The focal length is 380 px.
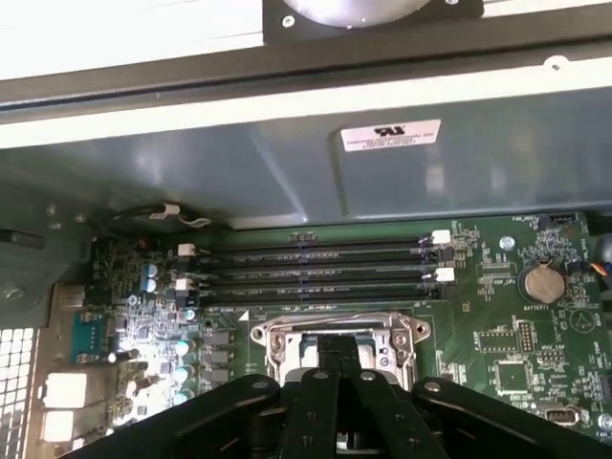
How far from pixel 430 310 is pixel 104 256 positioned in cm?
20.9

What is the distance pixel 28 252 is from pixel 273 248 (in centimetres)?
12.3

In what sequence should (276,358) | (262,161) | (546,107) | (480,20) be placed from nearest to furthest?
(480,20) < (546,107) < (262,161) < (276,358)

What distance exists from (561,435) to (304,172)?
0.365 ft

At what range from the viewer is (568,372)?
0.648ft

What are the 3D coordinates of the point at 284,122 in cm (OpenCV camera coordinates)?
(-0.6, -3.2, 10.9)

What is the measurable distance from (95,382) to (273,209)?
0.141 meters

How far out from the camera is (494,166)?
14.9cm

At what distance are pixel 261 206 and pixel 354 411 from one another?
4.54 inches

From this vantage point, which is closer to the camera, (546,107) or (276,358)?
(546,107)

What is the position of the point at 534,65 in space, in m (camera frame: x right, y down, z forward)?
(0.047, -0.035, 0.078)

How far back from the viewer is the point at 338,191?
172mm

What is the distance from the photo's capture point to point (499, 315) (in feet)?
0.681

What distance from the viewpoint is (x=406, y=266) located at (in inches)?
8.54

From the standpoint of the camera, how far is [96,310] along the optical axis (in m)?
0.238

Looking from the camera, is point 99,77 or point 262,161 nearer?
point 99,77

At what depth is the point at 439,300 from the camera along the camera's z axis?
0.698 ft

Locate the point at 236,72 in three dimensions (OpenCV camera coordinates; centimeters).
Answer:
(-1.6, -3.7, 8.7)

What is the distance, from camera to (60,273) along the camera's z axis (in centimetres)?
19.6

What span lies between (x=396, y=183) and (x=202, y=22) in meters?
0.237

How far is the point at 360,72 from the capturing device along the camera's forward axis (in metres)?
0.084

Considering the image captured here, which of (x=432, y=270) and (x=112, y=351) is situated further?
(x=112, y=351)

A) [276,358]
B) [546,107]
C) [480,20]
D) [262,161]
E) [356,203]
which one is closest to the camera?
[480,20]
